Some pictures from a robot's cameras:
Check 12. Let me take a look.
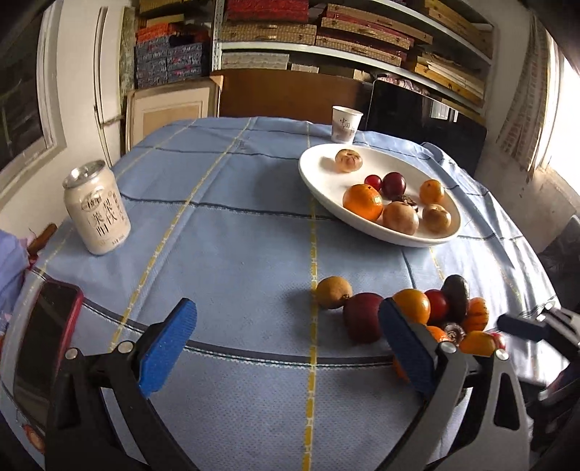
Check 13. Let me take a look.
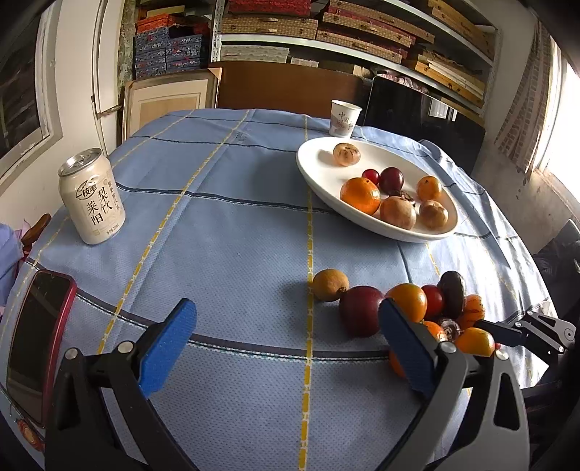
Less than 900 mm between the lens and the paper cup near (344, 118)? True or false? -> True
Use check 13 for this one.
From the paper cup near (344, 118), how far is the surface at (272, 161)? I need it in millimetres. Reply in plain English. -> I get 236 mm.
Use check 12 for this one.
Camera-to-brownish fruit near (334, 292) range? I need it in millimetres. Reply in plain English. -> The camera is 167 mm from the brownish fruit near (334, 292).
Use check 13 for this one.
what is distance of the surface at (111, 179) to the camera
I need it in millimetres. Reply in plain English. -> The surface at (111, 179) sits about 170 mm away.
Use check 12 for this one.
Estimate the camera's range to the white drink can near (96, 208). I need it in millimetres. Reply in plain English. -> That's 154 mm.
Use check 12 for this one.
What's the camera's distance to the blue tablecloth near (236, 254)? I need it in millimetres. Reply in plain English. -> Looks like 213 mm.
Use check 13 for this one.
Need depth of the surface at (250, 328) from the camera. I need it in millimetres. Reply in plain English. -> Close to 154 mm.
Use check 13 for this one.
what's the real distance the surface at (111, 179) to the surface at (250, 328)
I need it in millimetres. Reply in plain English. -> Straight line: 199 mm.
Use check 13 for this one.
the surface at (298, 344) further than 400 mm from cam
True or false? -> False
